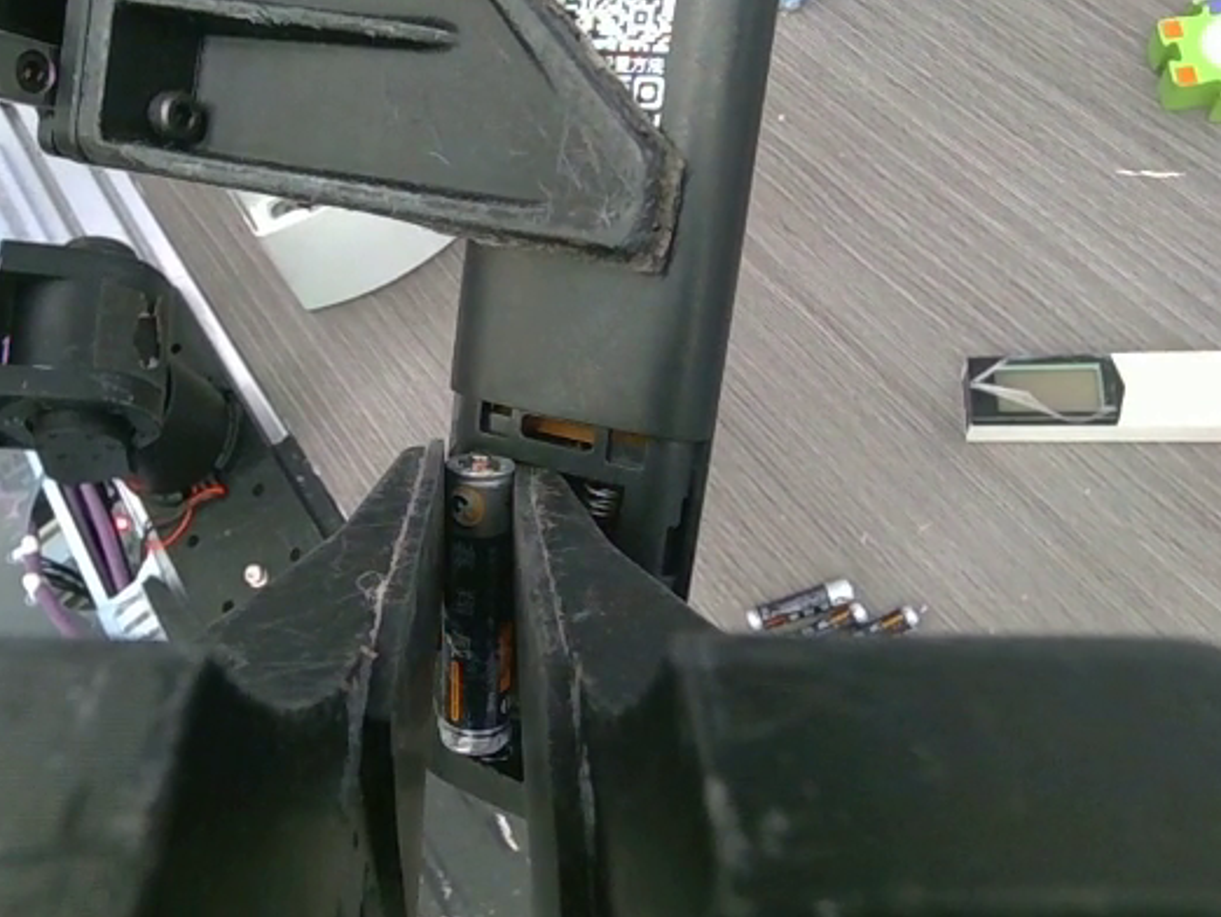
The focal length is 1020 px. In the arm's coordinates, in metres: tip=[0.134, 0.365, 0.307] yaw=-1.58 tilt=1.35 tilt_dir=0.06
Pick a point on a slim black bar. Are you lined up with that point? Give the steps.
Slim black bar: pixel (590, 340)
Going straight down, the gripper lands at: (476, 480)
Gap right in the image ≈ 0.022 m
Gap up in the image ≈ 0.011 m
Image right, in the arm's axes = (cos(yaw), sin(yaw)) = (cos(-1.58), sin(-1.58)) = (-0.009, -1.000)
Image up, in the arm's axes = (-sin(yaw), cos(yaw)) = (1.000, -0.009)
Move = gap right × image right + gap up × image up = 0.022 × (-0.009, -1.000) + 0.011 × (1.000, -0.009) = (0.011, -0.022) m
New position = tip + move = (0.134, 0.365) + (0.011, -0.022) = (0.145, 0.343) m
Distance to move = √(0.011² + (-0.022)²) = 0.025 m
Lined up (within 0.02 m)? 0.025 ≥ 0.02, so no
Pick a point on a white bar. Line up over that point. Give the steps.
White bar: pixel (1203, 396)
Going straight down, the gripper lands at: (476, 480)
Gap right in the image ≈ 0.192 m
Gap up in the image ≈ 0.103 m
Image right, in the arm's axes = (cos(yaw), sin(yaw)) = (cos(-1.58), sin(-1.58)) = (-0.009, -1.000)
Image up, in the arm's axes = (-sin(yaw), cos(yaw)) = (1.000, -0.009)
Move = gap right × image right + gap up × image up = 0.192 × (-0.009, -1.000) + 0.103 × (1.000, -0.009) = (0.101, -0.193) m
New position = tip + move = (0.134, 0.365) + (0.101, -0.193) = (0.235, 0.172) m
Distance to move = √(0.101² + (-0.193)²) = 0.218 m
Already lined up (within 0.02 m)? 0.218 ≥ 0.02, so no
